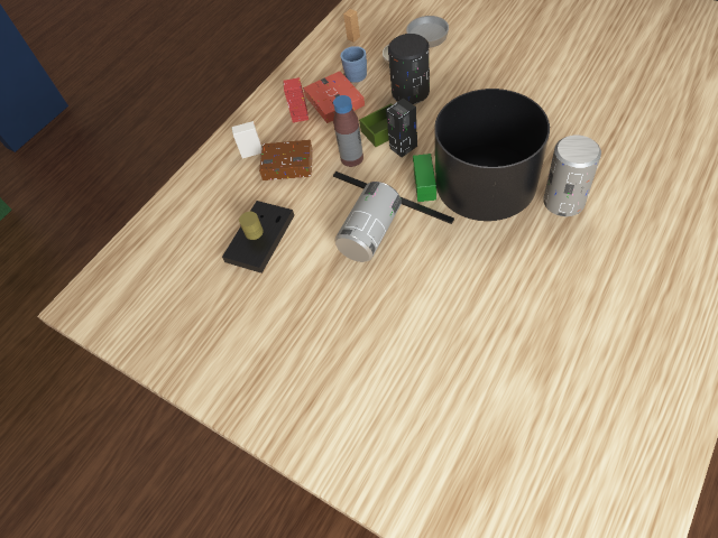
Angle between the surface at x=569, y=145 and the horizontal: 0°
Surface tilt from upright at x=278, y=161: 90°
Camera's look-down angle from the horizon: 56°
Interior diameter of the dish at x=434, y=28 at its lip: 8.2 centimeters
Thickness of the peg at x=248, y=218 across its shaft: 3.1 centimeters
